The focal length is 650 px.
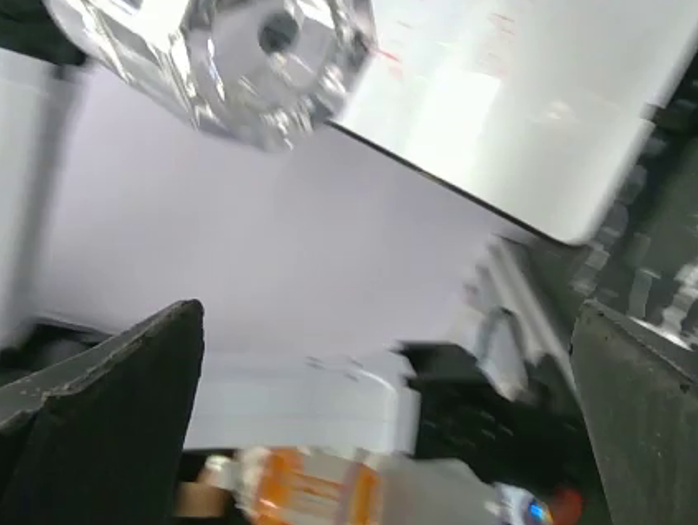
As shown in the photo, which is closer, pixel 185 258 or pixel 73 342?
pixel 73 342

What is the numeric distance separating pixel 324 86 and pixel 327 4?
2.3cm

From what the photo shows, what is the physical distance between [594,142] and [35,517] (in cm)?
51.5

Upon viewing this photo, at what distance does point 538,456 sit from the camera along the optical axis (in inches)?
18.14

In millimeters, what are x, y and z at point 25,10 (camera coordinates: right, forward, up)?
(-166, 334, 129)

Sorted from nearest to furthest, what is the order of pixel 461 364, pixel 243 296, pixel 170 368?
pixel 170 368 → pixel 461 364 → pixel 243 296

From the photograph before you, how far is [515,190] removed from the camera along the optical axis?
21.84 inches

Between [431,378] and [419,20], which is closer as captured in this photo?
[431,378]

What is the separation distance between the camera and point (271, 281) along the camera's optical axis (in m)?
0.772

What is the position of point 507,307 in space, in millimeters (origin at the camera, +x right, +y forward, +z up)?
(167, 675, -48)

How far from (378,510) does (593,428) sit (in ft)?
2.371

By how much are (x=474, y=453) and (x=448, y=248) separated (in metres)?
0.348

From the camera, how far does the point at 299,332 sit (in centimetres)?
80.8

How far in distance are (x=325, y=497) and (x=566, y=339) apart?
0.361 metres

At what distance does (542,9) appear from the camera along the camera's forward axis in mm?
520

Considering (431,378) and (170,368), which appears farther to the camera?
(431,378)

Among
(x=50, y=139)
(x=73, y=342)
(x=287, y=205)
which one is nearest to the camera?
(x=50, y=139)

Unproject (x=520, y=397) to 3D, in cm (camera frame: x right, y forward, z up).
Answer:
(15.7, 58.8, -12.3)

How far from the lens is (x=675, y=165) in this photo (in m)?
0.496

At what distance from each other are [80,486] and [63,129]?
12.91 inches

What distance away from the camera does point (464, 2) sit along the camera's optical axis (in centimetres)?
54.8

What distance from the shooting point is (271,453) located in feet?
2.464

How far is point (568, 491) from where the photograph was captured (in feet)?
1.553
